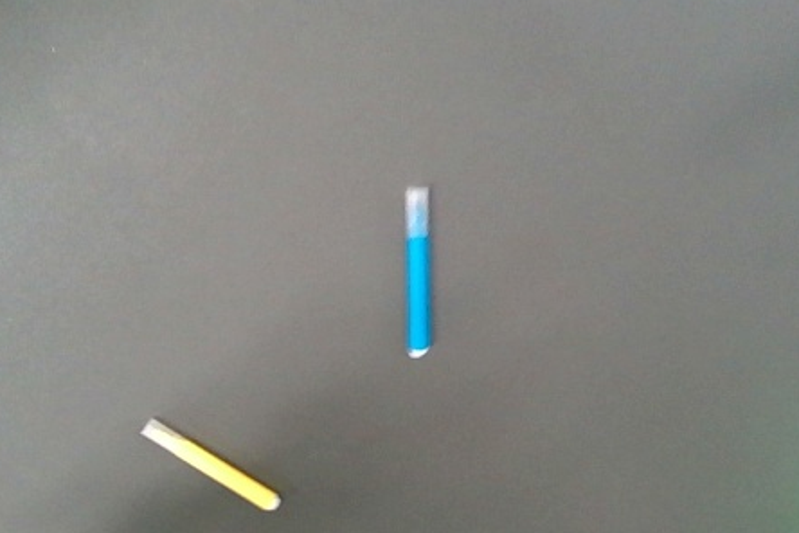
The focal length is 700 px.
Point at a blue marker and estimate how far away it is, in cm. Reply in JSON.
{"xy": [416, 195], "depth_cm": 50.7}
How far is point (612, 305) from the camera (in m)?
0.543
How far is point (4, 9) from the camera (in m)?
0.463
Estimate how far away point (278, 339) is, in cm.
55.7
